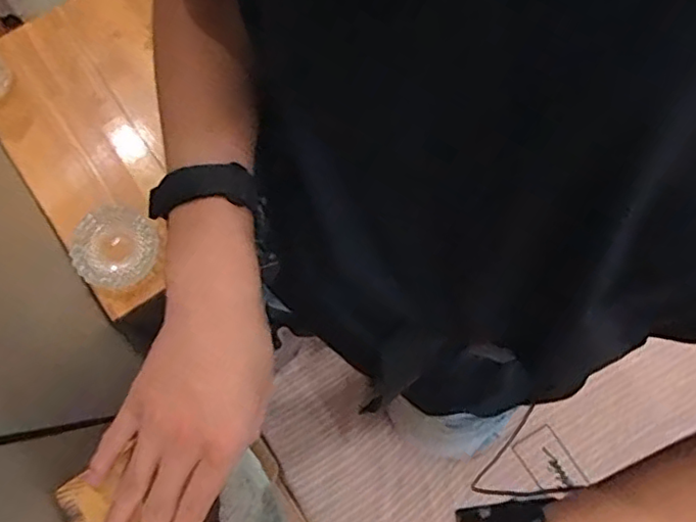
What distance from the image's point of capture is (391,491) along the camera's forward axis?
957 millimetres

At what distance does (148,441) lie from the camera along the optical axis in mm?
370

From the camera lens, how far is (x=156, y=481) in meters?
0.38

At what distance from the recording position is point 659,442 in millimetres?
1029

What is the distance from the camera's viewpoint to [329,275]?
41.6 centimetres

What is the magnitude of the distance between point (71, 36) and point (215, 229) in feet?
2.58

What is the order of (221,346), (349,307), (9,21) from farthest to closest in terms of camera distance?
(9,21), (349,307), (221,346)

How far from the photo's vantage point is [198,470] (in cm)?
37.4

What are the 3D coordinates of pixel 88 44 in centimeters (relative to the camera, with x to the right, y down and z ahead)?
(-41.8, -34.9, 98.0)

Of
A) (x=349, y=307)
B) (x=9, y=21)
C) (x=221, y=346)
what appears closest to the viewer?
(x=221, y=346)

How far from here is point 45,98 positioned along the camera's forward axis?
96.3 cm

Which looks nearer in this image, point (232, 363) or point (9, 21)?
point (232, 363)

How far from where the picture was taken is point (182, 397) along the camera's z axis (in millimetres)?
360

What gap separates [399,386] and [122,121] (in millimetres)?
737

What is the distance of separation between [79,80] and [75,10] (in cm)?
11.6

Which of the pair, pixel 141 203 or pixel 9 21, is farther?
pixel 9 21

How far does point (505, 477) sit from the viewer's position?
3.291 feet

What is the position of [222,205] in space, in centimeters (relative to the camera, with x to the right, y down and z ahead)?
(-7.5, -3.3, 36.7)

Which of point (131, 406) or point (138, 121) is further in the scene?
point (138, 121)

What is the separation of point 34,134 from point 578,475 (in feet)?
3.32

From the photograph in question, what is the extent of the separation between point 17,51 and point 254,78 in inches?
31.38

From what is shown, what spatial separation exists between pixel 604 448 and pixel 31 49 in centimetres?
110.4

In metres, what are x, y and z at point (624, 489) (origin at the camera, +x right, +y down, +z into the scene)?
(0.156, 0.129, 0.366)
